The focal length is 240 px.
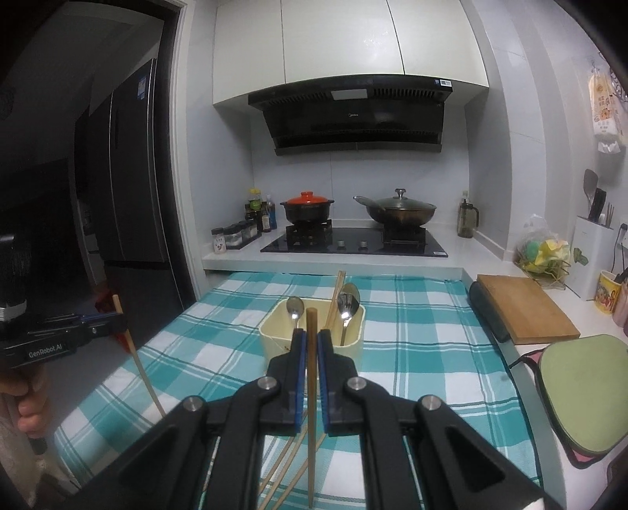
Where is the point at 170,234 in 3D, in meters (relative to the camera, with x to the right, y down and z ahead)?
(-0.590, -0.159, 0.890)

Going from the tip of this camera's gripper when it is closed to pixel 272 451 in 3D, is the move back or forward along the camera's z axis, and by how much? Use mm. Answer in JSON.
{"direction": "forward", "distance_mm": 150}

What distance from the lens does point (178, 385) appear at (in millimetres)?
399

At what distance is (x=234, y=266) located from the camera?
0.939 meters

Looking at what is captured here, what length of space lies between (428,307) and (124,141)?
1.492m

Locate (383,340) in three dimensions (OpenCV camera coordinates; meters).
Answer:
(0.163, 0.154, 0.506)

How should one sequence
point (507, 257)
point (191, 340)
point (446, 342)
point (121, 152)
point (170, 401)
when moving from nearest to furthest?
point (170, 401) < point (446, 342) < point (191, 340) < point (507, 257) < point (121, 152)

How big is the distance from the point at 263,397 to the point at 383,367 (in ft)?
1.380

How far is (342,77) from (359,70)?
0.076m

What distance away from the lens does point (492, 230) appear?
82.6cm

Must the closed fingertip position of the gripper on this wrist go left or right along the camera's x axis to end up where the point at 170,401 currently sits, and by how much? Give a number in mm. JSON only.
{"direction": "left", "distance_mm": 270}

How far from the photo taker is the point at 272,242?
1.095 m

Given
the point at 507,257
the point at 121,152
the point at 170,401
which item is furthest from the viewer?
the point at 121,152

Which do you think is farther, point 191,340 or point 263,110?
point 263,110

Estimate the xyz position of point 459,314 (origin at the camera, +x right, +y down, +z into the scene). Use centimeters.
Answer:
(40.3, 11.7, 55.5)

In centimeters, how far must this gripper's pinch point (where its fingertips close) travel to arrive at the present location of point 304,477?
26.6

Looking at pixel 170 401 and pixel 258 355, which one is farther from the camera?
pixel 258 355

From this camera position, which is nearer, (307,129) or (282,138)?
(307,129)

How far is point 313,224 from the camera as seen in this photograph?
42.78 inches

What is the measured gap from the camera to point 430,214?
887 mm

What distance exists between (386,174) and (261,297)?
0.934 metres

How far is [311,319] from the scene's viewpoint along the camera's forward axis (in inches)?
5.01

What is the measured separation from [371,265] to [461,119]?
1.036 meters

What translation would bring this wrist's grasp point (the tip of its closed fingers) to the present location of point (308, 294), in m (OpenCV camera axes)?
(-0.005, 0.033, 0.614)

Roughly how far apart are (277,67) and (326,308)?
1.019 metres

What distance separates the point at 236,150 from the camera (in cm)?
116.0

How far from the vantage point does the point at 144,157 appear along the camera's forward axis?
2.653 ft
